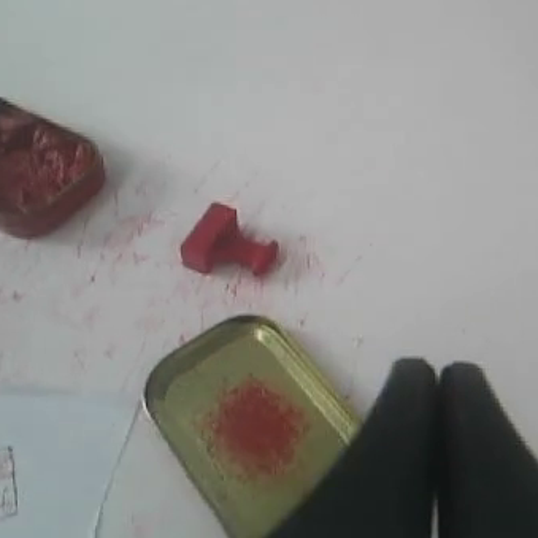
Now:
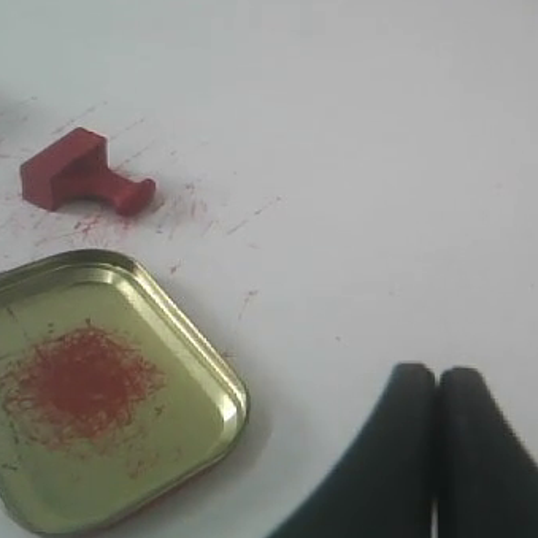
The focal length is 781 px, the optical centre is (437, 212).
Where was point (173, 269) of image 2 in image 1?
[302, 321]
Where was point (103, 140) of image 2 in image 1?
[234, 212]
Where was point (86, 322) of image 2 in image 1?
[250, 376]
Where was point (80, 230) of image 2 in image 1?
[229, 292]
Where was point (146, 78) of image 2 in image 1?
[251, 125]
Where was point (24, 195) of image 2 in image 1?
[184, 263]
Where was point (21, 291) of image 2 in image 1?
[200, 353]
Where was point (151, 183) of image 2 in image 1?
[275, 244]
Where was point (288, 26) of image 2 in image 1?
[359, 44]
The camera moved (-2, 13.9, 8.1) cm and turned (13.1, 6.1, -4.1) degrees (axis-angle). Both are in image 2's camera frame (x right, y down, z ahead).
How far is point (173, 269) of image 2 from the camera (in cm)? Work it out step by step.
In image 1: (302, 321)
Lens distortion: small
Corrected for the turn = (302, 321) rotated by (-13.1, -6.1, 4.1) degrees = (188, 504)
Parallax in y = 504 − 269 = 235 px
Pixels from centre = 504 − 212 = 292 px
Depth = (focal length × move down − pixels from centre × move ahead) / parallax = (781 × 13.9 − 292 × 8.1) / 235 = (10855.9 − 2365.2) / 235 = 8490.7 / 235 = 36.1 cm
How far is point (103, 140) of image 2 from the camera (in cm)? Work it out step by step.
In image 1: (234, 212)
Lens distortion: small
Corrected for the turn = (234, 212) rotated by (-13.1, -6.1, 4.1) degrees = (130, 378)
Parallax in y = 378 − 140 = 238 px
Pixels from centre = 378 − 212 = 166 px
Depth = (focal length × move down − pixels from centre × move ahead) / parallax = (781 × 13.9 − 166 × 8.1) / 238 = (10855.9 − 1344.6) / 238 = 9511.3 / 238 = 40.0 cm
